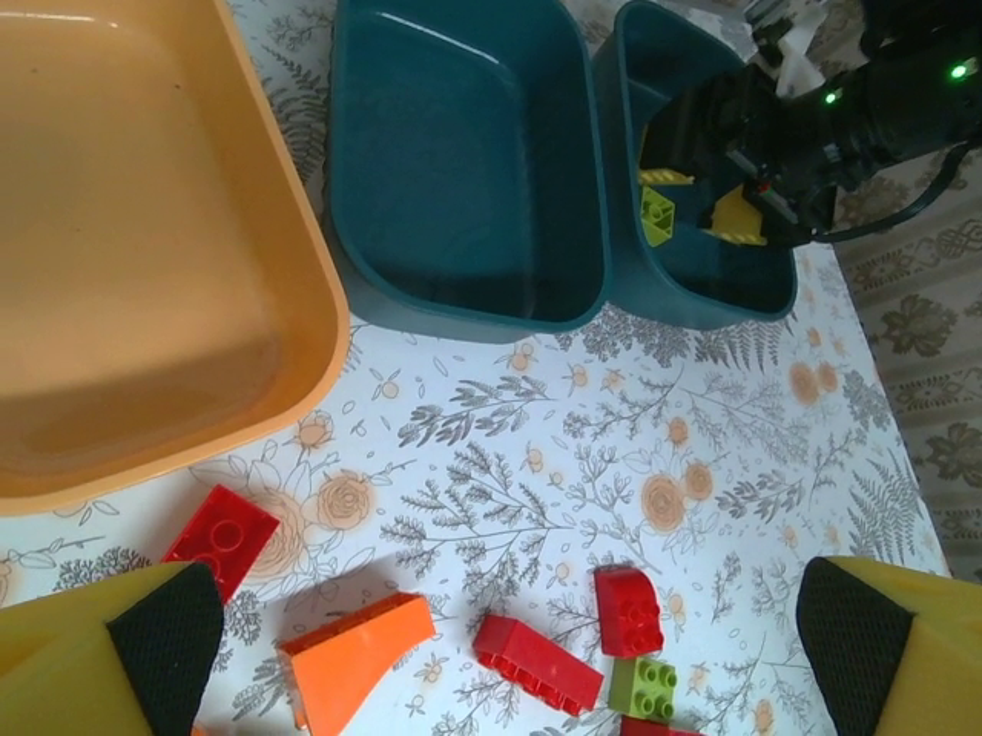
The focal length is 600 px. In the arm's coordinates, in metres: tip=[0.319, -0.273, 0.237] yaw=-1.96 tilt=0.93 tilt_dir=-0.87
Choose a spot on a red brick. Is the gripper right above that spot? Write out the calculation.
Red brick: pixel (537, 663)
Going straight down, the gripper lands at: (254, 584)
Offset right in the picture ≈ 0.134 m
Offset up in the picture ≈ -0.039 m
Picture right, in the arm's axes = (cos(yaw), sin(yaw)) = (cos(-1.96), sin(-1.96)) = (-0.379, -0.925)
Picture up, in the arm's axes = (-sin(yaw), cos(yaw)) = (0.925, -0.379)
Move = offset right · picture right + offset up · picture up = 0.134 · (-0.379, -0.925) + (-0.039) · (0.925, -0.379) = (-0.087, -0.109) m
Target = tip + move = (0.319, -0.273) + (-0.087, -0.109) = (0.232, -0.382) m
Length of the move = √((-0.087)² + (-0.109)²) = 0.139 m
Lined up (within 0.02 m)? 0.139 ≥ 0.02, so no
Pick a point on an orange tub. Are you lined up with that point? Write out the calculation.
Orange tub: pixel (138, 261)
Going straight down, the gripper lands at: (254, 584)
Offset right in the picture ≈ -0.070 m
Offset up in the picture ≈ 0.144 m
Picture right, in the arm's axes = (cos(yaw), sin(yaw)) = (cos(-1.96), sin(-1.96)) = (-0.379, -0.925)
Picture up, in the arm's axes = (-sin(yaw), cos(yaw)) = (0.925, -0.379)
Move = offset right · picture right + offset up · picture up = -0.070 · (-0.379, -0.925) + 0.144 · (0.925, -0.379) = (0.160, 0.010) m
Target = tip + move = (0.319, -0.273) + (0.160, 0.010) = (0.479, -0.263) m
Length of the move = √(0.160² + 0.010²) = 0.160 m
Lined up (within 0.02 m)? 0.160 ≥ 0.02, so no
